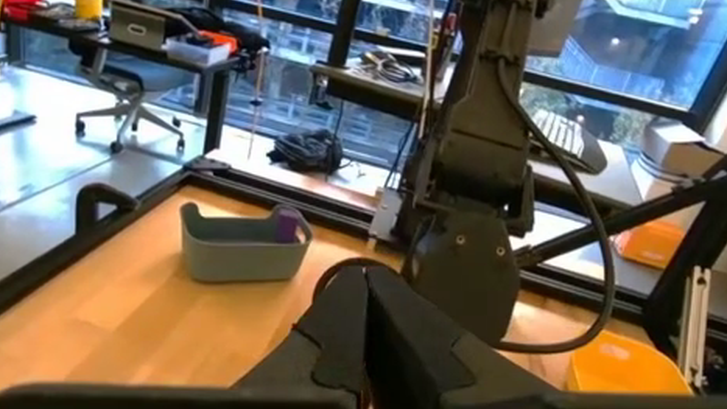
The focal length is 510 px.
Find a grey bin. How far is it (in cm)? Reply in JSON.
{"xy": [238, 249], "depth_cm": 57.5}
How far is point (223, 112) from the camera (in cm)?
235.1
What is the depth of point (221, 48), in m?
2.085
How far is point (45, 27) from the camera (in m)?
2.072
